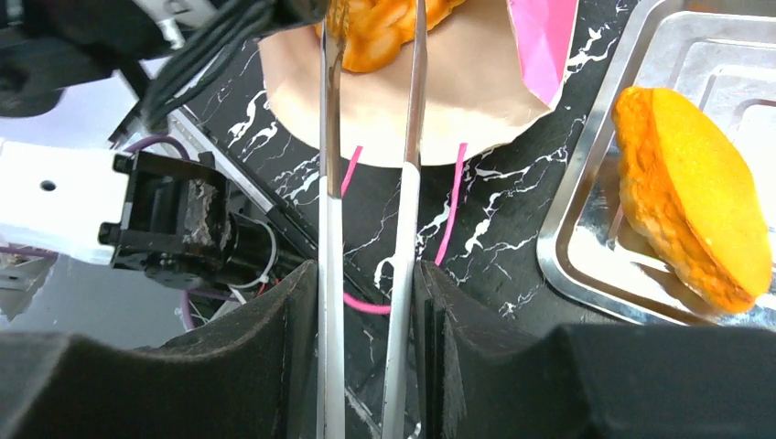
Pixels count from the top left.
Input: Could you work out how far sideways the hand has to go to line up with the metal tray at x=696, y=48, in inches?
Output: right: 9.4 inches
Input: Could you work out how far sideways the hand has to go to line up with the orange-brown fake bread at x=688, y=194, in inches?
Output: right: 6.7 inches
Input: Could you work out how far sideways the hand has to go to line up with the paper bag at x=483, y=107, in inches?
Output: right: 3.0 inches
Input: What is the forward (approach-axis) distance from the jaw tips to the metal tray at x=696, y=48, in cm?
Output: approximately 19.7 centimeters
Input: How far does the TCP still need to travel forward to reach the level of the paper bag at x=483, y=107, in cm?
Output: approximately 15.3 centimeters
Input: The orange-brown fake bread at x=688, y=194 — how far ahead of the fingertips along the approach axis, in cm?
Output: approximately 6.2 centimeters
